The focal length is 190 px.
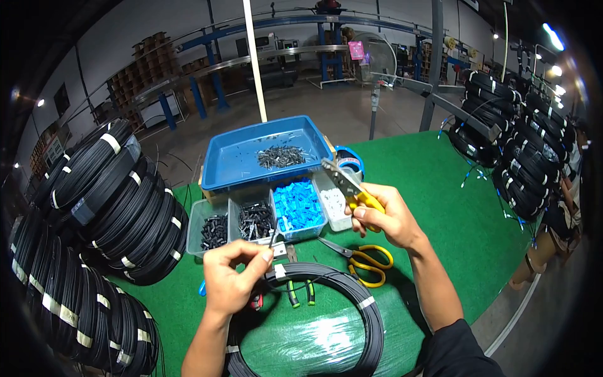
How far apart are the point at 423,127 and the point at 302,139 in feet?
2.103

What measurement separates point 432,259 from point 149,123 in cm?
510.2

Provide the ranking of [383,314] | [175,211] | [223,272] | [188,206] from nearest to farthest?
[223,272] → [383,314] → [175,211] → [188,206]

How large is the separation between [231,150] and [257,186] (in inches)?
7.78

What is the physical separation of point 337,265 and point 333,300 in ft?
0.277

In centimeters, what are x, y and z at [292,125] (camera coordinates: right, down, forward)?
(-3.3, -22.3, 65.7)

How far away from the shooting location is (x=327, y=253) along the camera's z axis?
441 millimetres

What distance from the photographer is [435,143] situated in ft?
2.274

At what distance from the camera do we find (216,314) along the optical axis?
0.189m

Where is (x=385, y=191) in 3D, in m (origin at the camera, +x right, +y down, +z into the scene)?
(0.113, 0.004, 0.244)

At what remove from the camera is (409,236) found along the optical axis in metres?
0.219

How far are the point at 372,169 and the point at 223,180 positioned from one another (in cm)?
47.9

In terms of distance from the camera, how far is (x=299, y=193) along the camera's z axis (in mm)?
492

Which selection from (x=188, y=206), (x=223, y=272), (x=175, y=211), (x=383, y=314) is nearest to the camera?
(x=223, y=272)

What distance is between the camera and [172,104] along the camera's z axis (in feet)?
10.459

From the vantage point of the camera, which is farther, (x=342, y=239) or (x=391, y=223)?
(x=342, y=239)

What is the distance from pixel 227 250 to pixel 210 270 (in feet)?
0.111

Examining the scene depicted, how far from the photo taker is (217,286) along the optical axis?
0.192m

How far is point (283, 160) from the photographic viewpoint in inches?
21.35

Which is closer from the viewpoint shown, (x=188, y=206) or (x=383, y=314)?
(x=383, y=314)

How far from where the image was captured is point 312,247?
45.9 centimetres

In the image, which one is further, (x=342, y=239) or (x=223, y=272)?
(x=342, y=239)

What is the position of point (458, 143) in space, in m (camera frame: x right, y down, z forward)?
(0.711, -0.206, 0.647)
